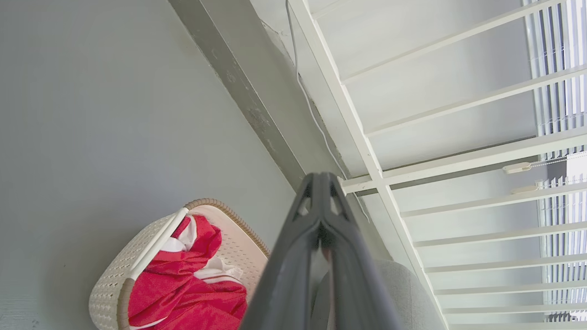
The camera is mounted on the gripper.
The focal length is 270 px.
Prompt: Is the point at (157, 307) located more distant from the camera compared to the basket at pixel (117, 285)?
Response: yes

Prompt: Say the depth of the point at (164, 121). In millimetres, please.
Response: Roughly 558 millimetres from the viewpoint.

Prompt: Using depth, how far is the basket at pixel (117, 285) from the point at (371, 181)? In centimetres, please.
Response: Best guess: 81.9 centimetres.

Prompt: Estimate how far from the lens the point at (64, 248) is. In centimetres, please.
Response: That's 37.7 centimetres.

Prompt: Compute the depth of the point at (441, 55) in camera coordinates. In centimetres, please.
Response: The camera is 82.2 centimetres from the point at (441, 55).

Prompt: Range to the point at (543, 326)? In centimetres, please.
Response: Its depth is about 115.9 centimetres.

